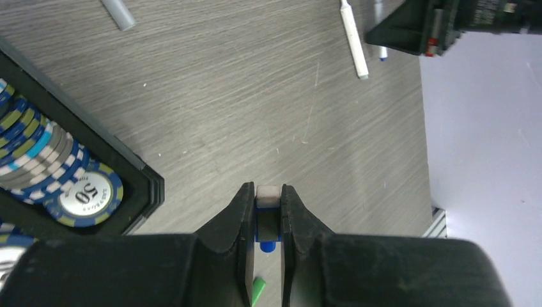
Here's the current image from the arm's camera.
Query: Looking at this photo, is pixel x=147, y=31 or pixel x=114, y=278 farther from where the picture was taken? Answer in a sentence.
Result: From the camera's viewpoint, the farther of pixel x=147, y=31 and pixel x=114, y=278 is pixel x=147, y=31.
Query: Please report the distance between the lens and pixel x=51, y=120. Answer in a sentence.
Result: Looking through the camera, pixel x=51, y=120 is about 14.9 cm away.
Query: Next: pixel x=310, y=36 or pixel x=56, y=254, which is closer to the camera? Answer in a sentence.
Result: Of pixel x=310, y=36 and pixel x=56, y=254, nearest the camera position is pixel x=56, y=254.
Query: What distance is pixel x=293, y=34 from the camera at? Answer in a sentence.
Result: From the lens, pixel x=293, y=34 is about 29.6 cm away.
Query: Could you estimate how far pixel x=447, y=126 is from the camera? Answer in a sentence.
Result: The distance between the lens and pixel x=447, y=126 is 49.4 cm.
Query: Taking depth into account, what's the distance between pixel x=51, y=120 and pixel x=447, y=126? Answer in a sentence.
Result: Measured point to point, pixel x=51, y=120 and pixel x=447, y=126 are 55.9 cm apart.
